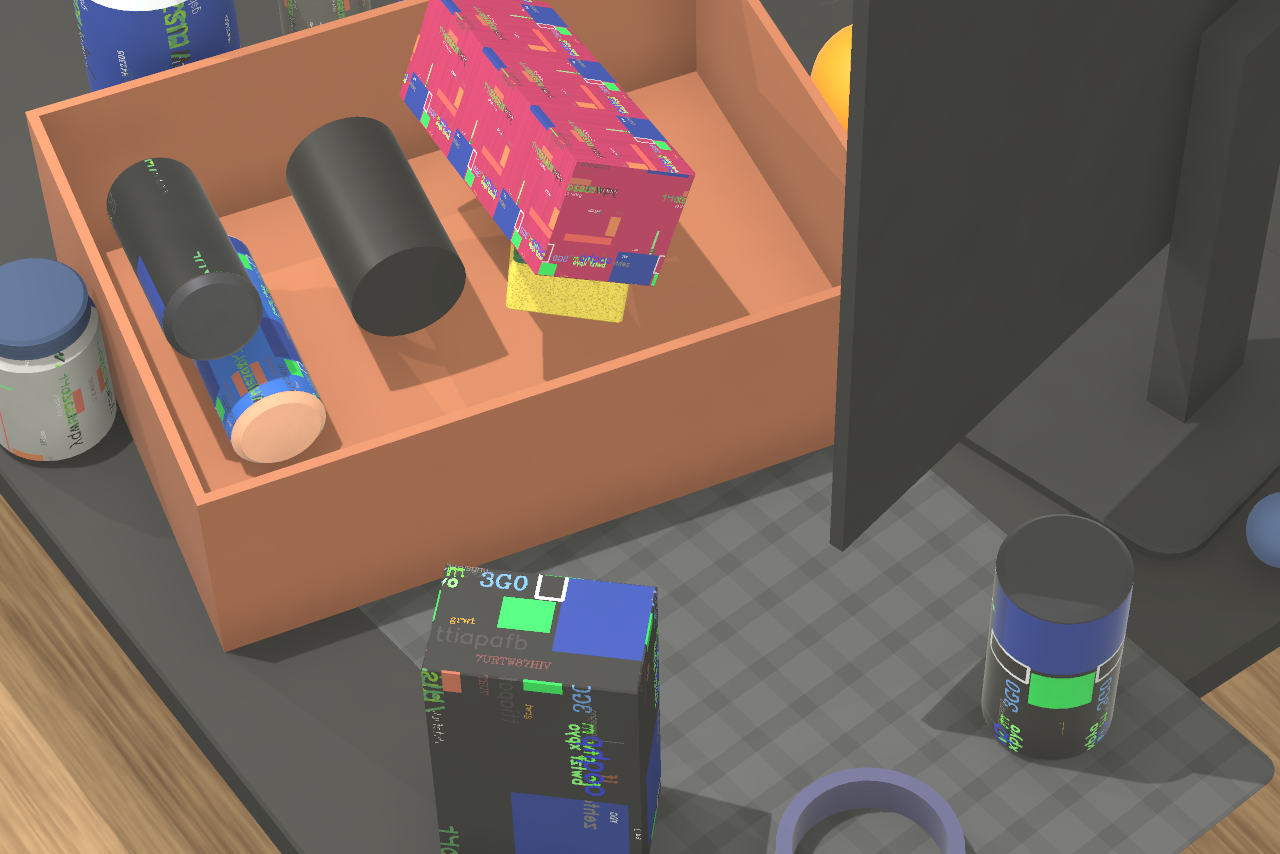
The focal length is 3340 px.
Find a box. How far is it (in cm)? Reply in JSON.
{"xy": [543, 713], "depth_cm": 152.6}
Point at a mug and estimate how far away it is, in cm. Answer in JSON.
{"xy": [375, 226], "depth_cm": 177.8}
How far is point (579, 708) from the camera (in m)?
1.519
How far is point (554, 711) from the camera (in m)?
1.524
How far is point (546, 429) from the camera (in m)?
1.700
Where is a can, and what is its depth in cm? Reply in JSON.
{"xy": [1056, 636], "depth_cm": 159.0}
